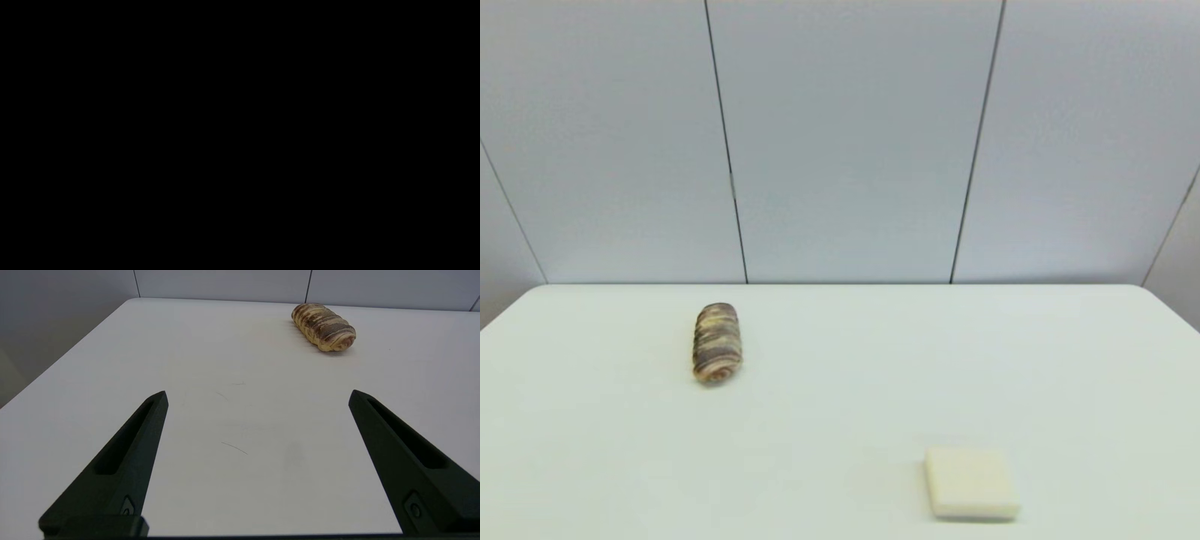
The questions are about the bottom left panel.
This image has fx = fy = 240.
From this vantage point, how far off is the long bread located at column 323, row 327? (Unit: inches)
15.7 in
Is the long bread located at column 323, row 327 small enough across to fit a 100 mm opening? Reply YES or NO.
YES
